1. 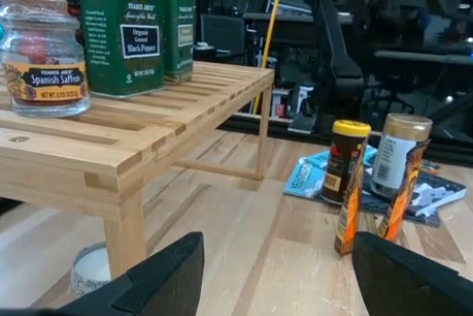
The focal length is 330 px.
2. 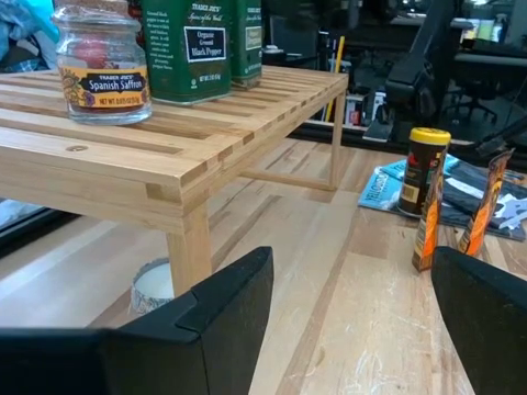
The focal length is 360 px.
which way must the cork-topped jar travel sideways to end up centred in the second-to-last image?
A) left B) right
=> A
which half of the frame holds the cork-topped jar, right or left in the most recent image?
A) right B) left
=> B
